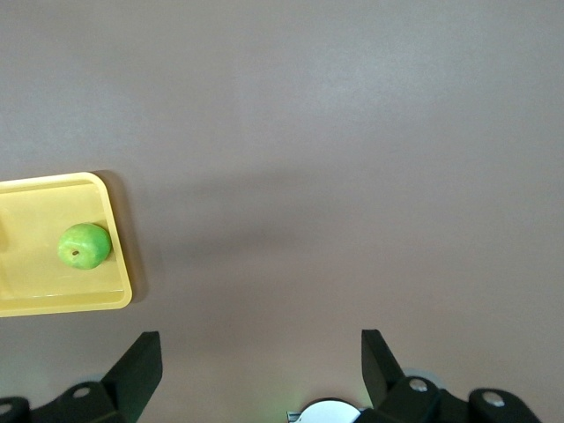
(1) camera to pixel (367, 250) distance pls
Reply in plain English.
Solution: Around 0.611 m.
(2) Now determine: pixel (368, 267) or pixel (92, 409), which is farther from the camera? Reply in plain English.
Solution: That would be pixel (368, 267).
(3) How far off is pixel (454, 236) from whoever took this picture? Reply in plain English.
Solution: Somewhere near 0.593 m.
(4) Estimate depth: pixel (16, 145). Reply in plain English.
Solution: Roughly 0.612 m.
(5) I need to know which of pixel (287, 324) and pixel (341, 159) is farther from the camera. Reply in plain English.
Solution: Pixel (287, 324) is more distant.
